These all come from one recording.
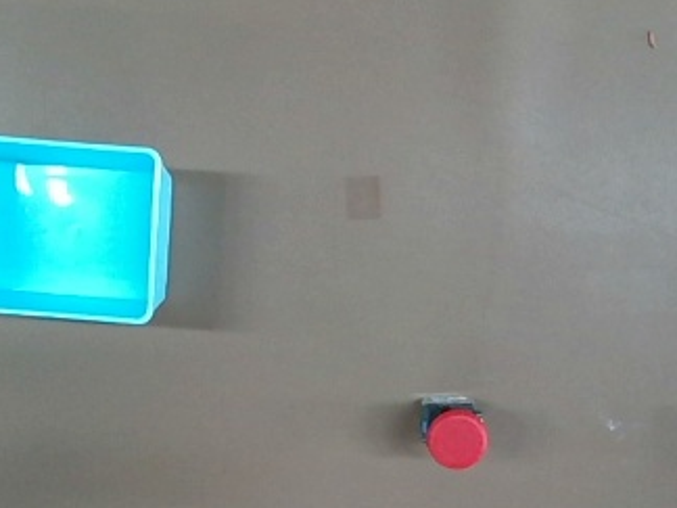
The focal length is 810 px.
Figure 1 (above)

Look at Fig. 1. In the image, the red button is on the right.
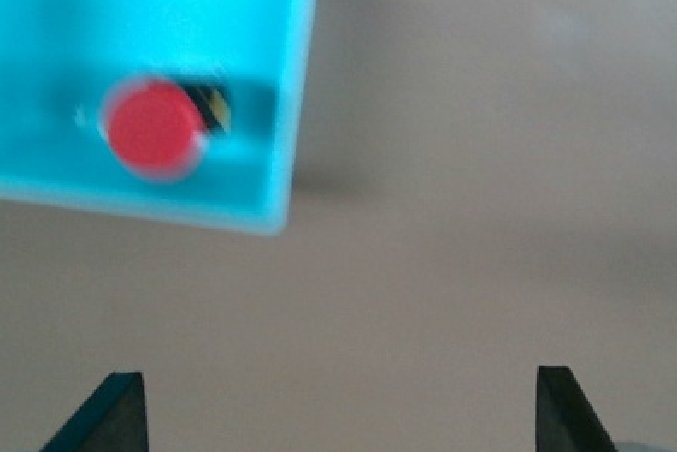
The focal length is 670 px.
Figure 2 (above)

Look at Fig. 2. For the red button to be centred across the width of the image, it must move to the right.
